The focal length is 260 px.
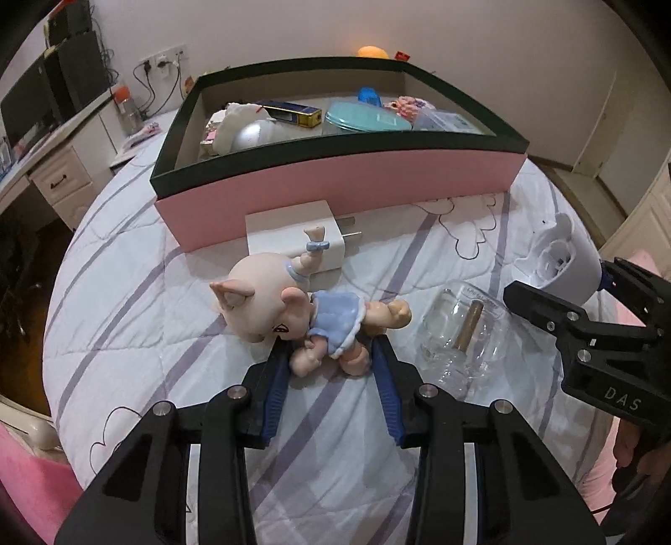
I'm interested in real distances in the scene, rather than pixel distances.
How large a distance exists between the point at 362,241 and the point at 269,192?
0.062 meters

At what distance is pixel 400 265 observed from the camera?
0.147 m

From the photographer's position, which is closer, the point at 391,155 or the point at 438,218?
the point at 391,155

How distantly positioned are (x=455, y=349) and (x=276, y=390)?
0.278 ft

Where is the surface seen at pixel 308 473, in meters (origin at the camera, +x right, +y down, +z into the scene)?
(-0.009, 0.086, 0.088)

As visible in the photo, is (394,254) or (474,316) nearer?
(474,316)

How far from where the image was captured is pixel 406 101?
0.227m

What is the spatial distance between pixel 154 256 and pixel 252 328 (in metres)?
0.106

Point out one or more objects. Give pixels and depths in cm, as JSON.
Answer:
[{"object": "quilted bed", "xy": [139, 251], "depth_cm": 14.6}, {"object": "blue dress", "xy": [336, 318], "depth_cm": 10.7}, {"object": "pink box", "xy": [335, 184], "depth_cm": 14.4}]

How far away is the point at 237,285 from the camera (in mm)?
87

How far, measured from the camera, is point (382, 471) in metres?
0.089

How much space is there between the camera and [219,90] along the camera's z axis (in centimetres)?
23.4

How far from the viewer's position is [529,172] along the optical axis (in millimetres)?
219

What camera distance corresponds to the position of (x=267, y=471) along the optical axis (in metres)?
0.087

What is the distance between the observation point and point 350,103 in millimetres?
181

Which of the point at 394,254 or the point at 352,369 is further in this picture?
the point at 394,254

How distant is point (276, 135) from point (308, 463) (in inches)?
7.08

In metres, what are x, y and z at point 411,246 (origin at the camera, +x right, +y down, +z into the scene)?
(0.051, -0.019, 0.155)
